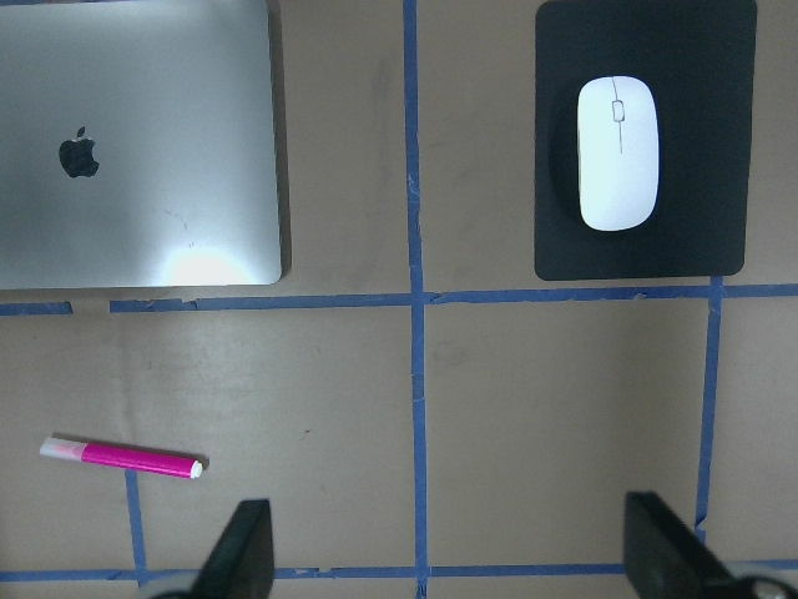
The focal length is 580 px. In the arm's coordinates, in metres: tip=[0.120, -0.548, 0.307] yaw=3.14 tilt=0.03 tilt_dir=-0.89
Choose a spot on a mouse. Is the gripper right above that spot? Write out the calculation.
Mouse: at (616, 111)
Where the gripper would land: (425, 337)
Gap right in the image ≈ 0.141 m
Gap up in the image ≈ 0.167 m
Image right, in the arm's axes = (cos(yaw), sin(yaw)) = (cos(3.14), sin(3.14)) = (-1.000, 0.002)
Image up, in the arm's axes = (-sin(yaw), cos(yaw)) = (-0.002, -1.000)
Move = gap right * image right + gap up * image up = 0.141 * (-1.000, 0.002) + 0.167 * (-0.002, -1.000) = (-0.141, -0.167) m
Target = tip + move = (0.120, -0.548) + (-0.141, -0.167) = (-0.021, -0.715) m
Length of the move = sqrt((-0.141)^2 + (-0.167)^2) = 0.219 m
Lined up (within 0.02 m)? 0.219 >= 0.02, so no
